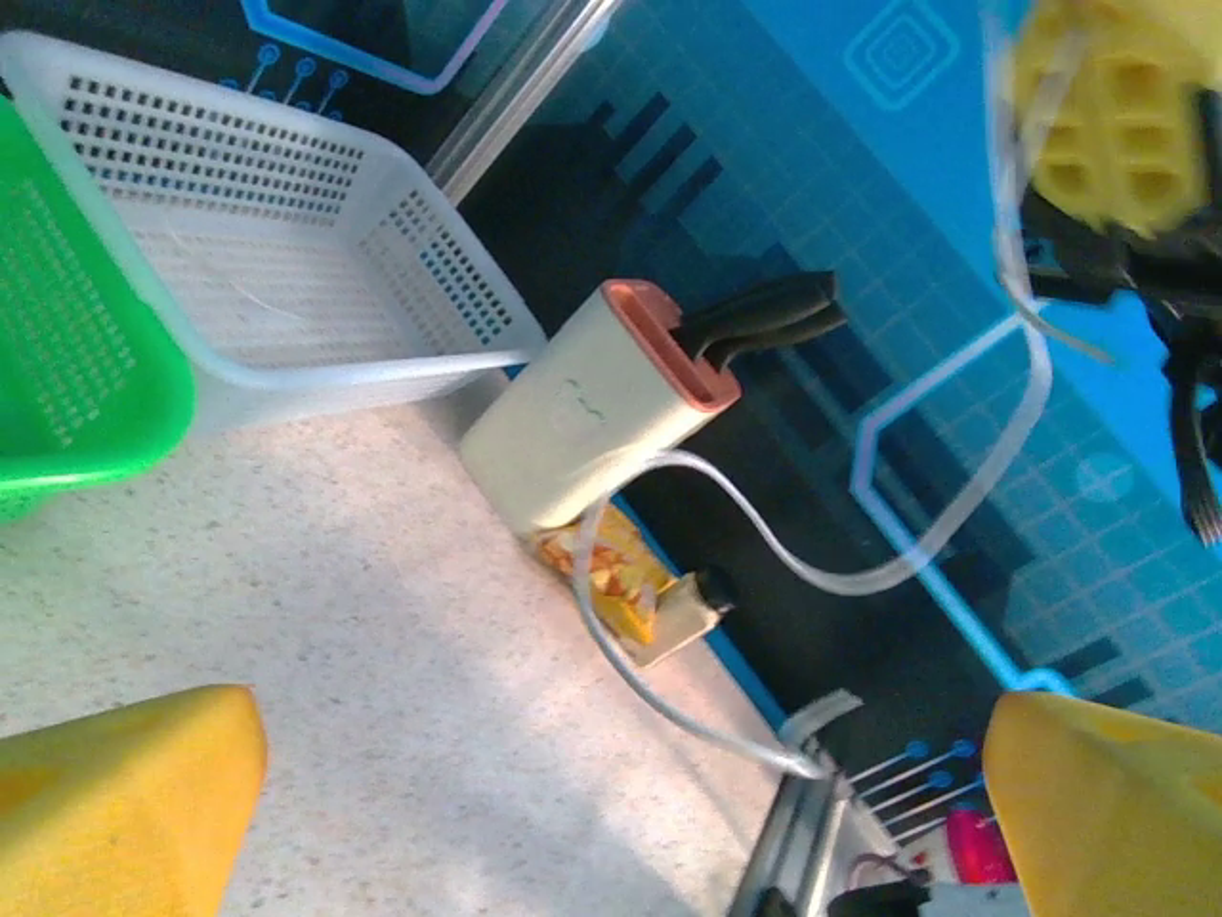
### Would carrying the green basket at x=96, y=381 to the white basket at x=319, y=285 move it farther from the camera or closer to the camera?
farther

### Compared with the green basket at x=96, y=381, is the knife block at x=613, y=392 closer to the camera or farther from it?
farther

### Is the knife block at x=613, y=392 narrow enough to go between the gripper's fingers at their full opening of 0.2 metres? Yes or no?
yes

### If the white basket at x=319, y=285 stays put, which way does the knife block at x=613, y=392 go to reach it, right or left?
left

### In the wrist camera image, does the green basket at x=96, y=381 need to be moved right or left to be at the knife block at x=613, y=392?
right

